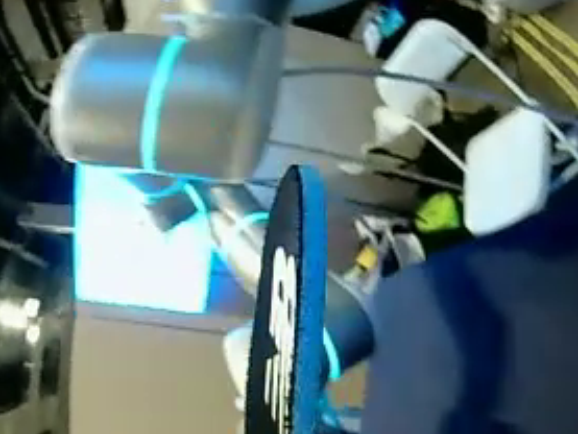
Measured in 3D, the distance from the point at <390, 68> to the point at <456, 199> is 1.02 m.
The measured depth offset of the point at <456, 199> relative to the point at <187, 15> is 1.71 m.
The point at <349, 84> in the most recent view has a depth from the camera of 2.52 m.
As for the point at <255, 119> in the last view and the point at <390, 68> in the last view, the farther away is the point at <390, 68> in the last view.
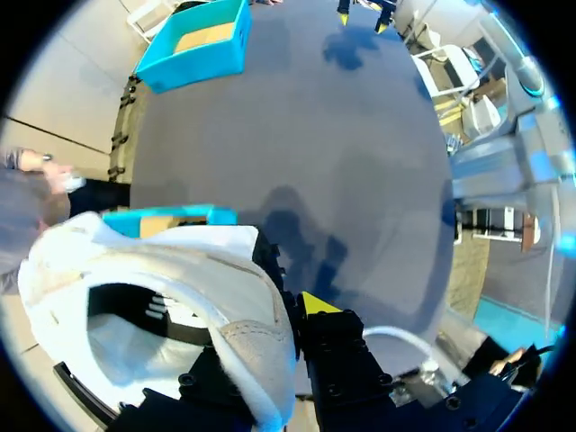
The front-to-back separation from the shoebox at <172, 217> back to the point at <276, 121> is 0.14 m.
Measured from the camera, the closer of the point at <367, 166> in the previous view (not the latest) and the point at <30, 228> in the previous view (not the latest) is the point at <367, 166> in the previous view (not the latest).
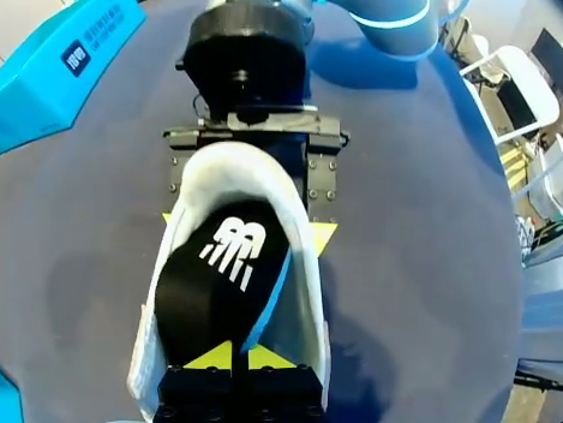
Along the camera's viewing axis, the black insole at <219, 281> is 0.10 m out.
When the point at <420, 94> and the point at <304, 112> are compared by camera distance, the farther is the point at <420, 94>.
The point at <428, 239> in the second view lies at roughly 0.43 m from the camera.
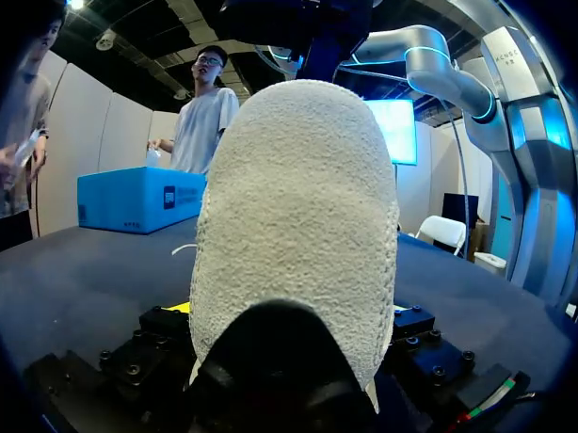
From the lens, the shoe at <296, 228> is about 0.05 m away.
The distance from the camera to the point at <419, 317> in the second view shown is 0.43 m.
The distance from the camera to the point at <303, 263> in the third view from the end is 0.42 m.
